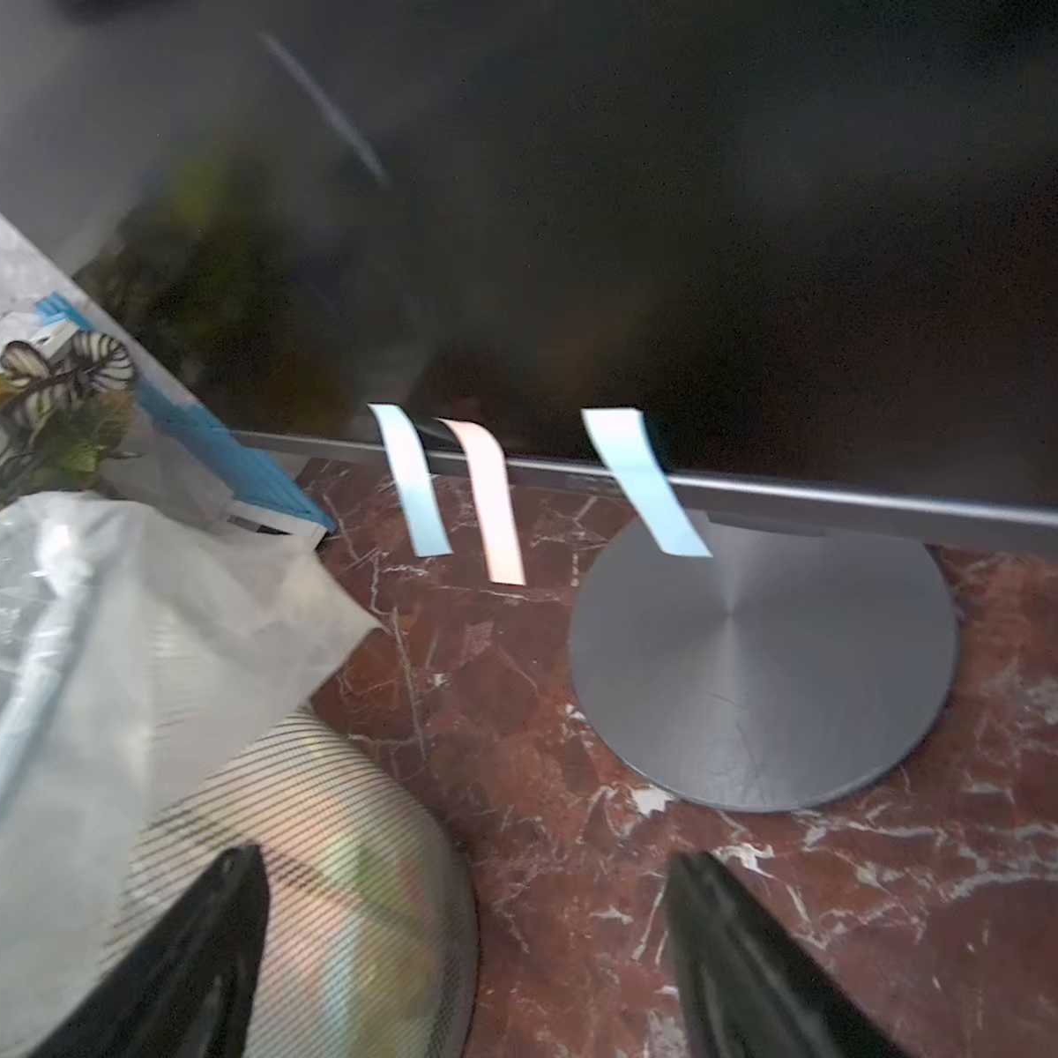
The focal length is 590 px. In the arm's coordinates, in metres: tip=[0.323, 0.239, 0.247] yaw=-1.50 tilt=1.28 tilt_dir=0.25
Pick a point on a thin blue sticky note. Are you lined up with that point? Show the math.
Thin blue sticky note: pixel (613, 424)
Going straight down, the gripper lands at: (765, 1046)
Error right in the image ≈ 0.035 m, ignoring height (the point only appears left of the landing spot because of the viewpoint)
Error up in the image ≈ 0.125 m
Image right, in the arm's axes = (cos(yaw), sin(yaw)) = (cos(-1.50), sin(-1.50)) = (0.071, -0.997)
Image up, in the arm's axes = (-sin(yaw), cos(yaw)) = (0.997, 0.071)
Move = error right * image right + error up * image up = 0.035 * (0.071, -0.997) + 0.125 * (0.997, 0.071) = (0.127, -0.026) m
Goal = tip + move = (0.323, 0.239) + (0.127, -0.026) = (0.450, 0.213) m
Distance to move = sqrt(0.127^2 + (-0.026)^2) = 0.130 m
Lined up (within 0.02 m)? 0.130 >= 0.02, so no
